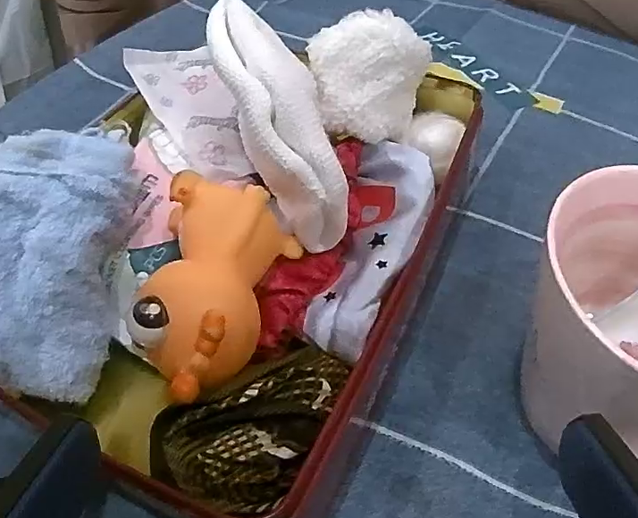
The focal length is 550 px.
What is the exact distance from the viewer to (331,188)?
0.19 m

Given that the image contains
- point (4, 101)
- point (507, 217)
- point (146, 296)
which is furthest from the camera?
point (4, 101)

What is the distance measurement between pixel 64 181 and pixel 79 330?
0.191 feet

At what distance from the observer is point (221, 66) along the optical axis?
181 mm

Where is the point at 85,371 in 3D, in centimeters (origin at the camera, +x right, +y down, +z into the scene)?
(-9.2, 4.4, 19.9)

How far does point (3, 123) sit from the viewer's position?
1.147 feet

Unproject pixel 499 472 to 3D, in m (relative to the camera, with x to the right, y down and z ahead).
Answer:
(0.065, 0.077, 0.181)

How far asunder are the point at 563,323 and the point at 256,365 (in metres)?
0.10

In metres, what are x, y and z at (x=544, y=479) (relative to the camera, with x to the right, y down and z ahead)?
(0.082, 0.080, 0.177)

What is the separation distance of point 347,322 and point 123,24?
0.66 meters

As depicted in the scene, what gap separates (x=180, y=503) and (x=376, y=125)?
18.0cm

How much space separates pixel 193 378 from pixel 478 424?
0.348ft

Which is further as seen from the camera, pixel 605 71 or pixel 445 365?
pixel 605 71

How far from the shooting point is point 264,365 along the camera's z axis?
19.0cm

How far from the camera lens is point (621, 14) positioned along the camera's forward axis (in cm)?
39.8

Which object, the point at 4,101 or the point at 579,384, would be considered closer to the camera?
the point at 579,384

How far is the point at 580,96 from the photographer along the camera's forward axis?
344mm

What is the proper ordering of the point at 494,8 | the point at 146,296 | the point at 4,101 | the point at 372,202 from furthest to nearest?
the point at 4,101, the point at 494,8, the point at 372,202, the point at 146,296

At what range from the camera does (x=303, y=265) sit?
214mm

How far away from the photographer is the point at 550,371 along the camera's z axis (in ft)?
0.53

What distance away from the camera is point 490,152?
30.7 cm
